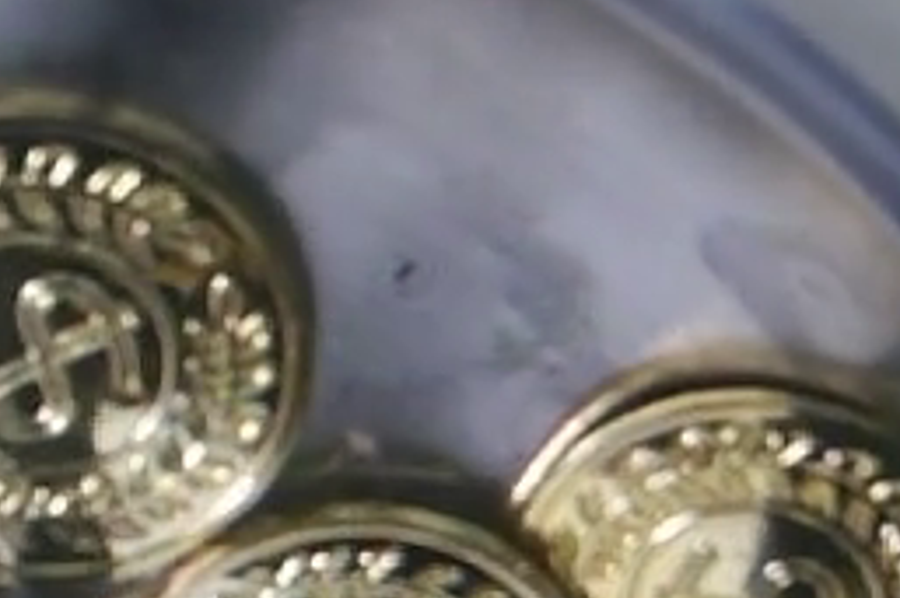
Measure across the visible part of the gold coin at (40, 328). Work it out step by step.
Physical span ≈ 3.3 cm
Edge pixels: (40, 96), (40, 575)
Span in the image = 575 - 96 = 479 px
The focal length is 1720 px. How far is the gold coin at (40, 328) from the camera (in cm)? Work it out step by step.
Depth = focal length × physical span / span in the image = 1720 × 3.3 / 479 = 11.8 cm
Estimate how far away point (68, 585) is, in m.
0.117
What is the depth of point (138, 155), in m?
0.107
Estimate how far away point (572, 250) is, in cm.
11.2
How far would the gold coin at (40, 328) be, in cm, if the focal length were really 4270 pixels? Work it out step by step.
Depth = focal length × physical span / span in the image = 4270 × 3.3 / 479 = 29.4 cm
